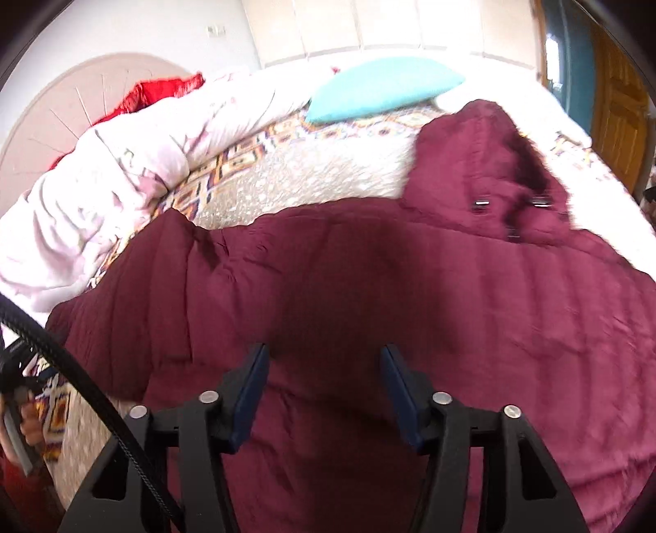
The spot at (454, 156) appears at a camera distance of 21.3 cm.
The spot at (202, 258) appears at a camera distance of 18.6 cm.
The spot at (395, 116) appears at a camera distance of 52.7 cm.
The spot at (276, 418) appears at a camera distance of 12.8 cm.
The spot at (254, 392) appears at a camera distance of 9.2 cm.
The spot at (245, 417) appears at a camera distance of 7.8 cm.
